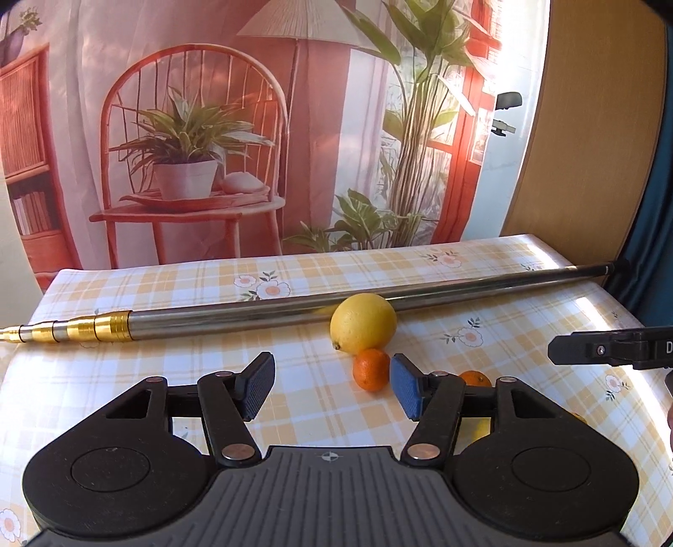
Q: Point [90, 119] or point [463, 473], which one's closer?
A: Pretty sure it's point [463, 473].
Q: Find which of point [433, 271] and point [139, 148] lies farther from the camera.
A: I think point [139, 148].
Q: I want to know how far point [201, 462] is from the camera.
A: Somewhere near 54 millimeters.
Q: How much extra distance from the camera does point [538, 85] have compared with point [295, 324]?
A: 162 millimeters more distance.
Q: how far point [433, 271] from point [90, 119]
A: Somewhere around 713 millimeters.
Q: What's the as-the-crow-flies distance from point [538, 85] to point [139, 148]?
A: It's about 866 millimeters.
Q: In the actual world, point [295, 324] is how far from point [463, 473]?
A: Estimated: 269 millimeters.
